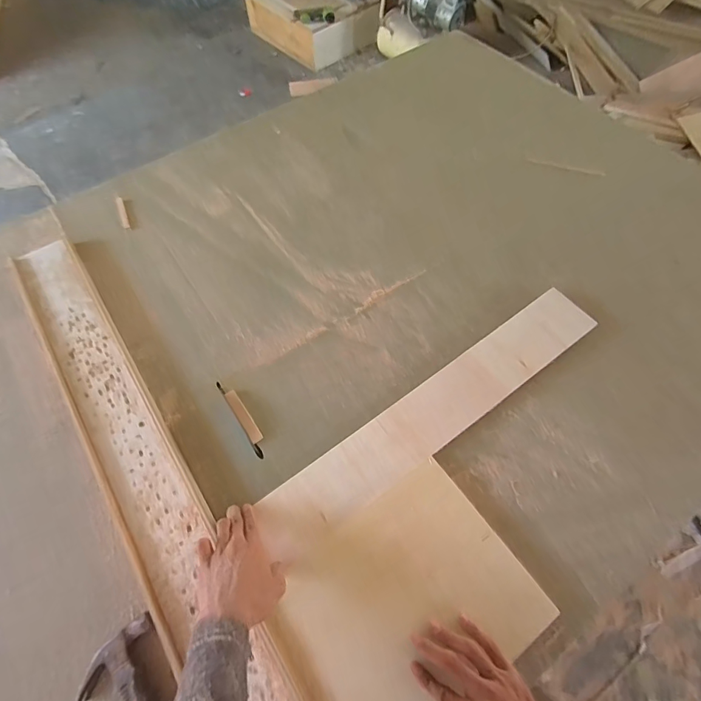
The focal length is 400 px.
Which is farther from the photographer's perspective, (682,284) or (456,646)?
(682,284)

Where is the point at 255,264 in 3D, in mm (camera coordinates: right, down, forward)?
(-189, -171, 803)

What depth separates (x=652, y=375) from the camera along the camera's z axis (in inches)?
26.65

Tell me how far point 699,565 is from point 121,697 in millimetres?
1470

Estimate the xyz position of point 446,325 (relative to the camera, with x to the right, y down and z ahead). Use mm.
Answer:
(172, -44, 729)

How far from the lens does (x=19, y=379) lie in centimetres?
70.1

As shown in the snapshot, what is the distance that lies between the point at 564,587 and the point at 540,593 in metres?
0.04

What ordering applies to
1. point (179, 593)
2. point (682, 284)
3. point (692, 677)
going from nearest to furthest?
point (179, 593)
point (682, 284)
point (692, 677)

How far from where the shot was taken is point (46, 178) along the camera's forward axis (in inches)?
73.93

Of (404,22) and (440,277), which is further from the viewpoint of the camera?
(404,22)

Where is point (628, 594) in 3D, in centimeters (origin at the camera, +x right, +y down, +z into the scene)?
(79.3, 69.8, 115.4)

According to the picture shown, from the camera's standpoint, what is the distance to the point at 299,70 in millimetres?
2299

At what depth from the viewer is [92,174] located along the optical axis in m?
1.86

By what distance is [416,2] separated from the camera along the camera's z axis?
2.01 metres

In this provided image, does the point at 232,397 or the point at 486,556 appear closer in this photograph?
the point at 486,556

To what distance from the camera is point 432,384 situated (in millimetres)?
672

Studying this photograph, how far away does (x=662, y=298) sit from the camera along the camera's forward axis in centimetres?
74.1

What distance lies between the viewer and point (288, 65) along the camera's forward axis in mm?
2262

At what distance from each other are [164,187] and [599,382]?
0.96 metres

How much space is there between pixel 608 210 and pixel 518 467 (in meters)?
0.58

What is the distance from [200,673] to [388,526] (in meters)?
0.28

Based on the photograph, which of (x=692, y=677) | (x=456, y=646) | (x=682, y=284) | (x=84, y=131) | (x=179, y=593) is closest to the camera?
(x=456, y=646)

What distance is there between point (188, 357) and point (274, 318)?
0.17 m
